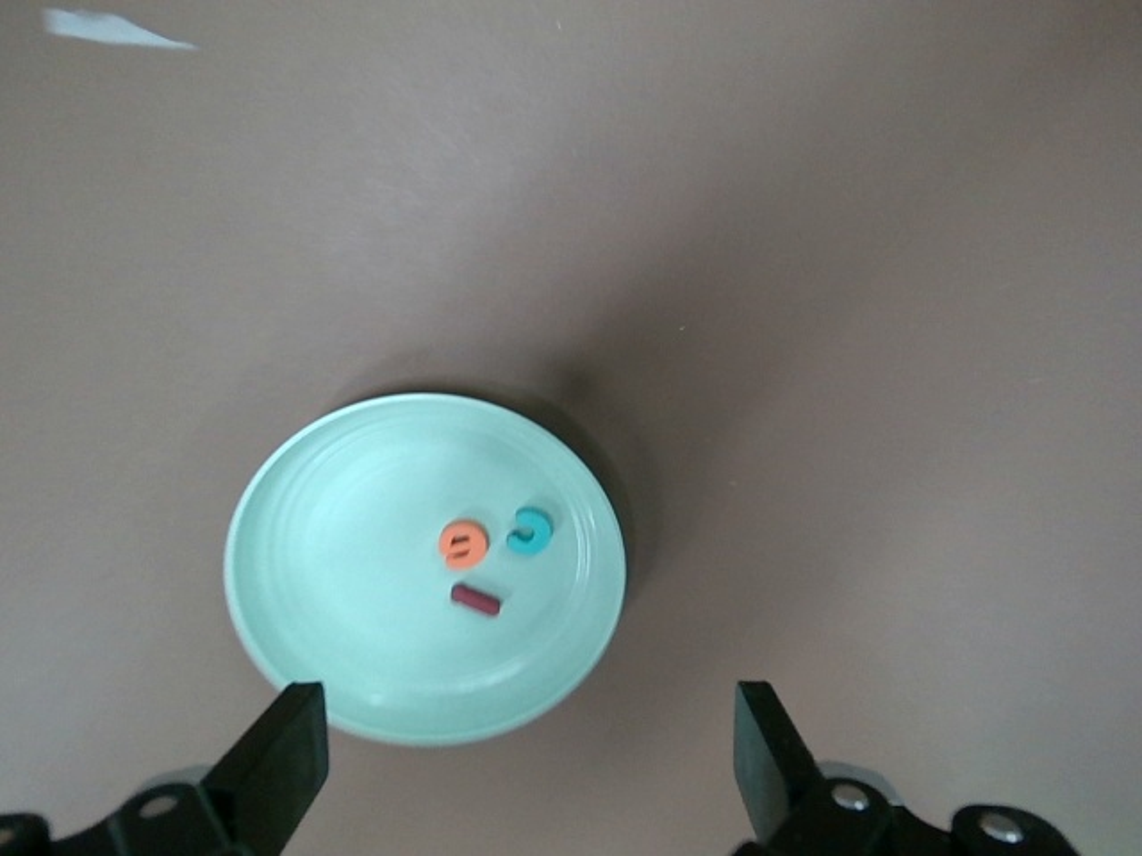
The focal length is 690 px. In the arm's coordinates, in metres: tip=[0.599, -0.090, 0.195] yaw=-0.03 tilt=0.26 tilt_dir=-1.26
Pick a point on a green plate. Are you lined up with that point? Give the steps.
Green plate: pixel (339, 518)
Spot straight below the gripper: (521, 441)
Gap right in the image ≈ -0.094 m
Gap up in the image ≈ -0.041 m
Image right, in the arm's axes = (cos(yaw), sin(yaw)) = (cos(-0.03), sin(-0.03)) = (1.000, -0.030)
Image up, in the arm's axes = (-sin(yaw), cos(yaw)) = (0.030, 1.000)
Move = gap right × image right + gap up × image up = -0.094 × (1.000, -0.030) + (-0.041) × (0.030, 1.000) = (-0.095, -0.038) m
New position = tip + move = (0.599, -0.090) + (-0.095, -0.038) = (0.504, -0.128) m
Length of the move = √((-0.095)² + (-0.038)²) = 0.102 m
Lined up (within 0.02 m)? 0.102 ≥ 0.02, so no
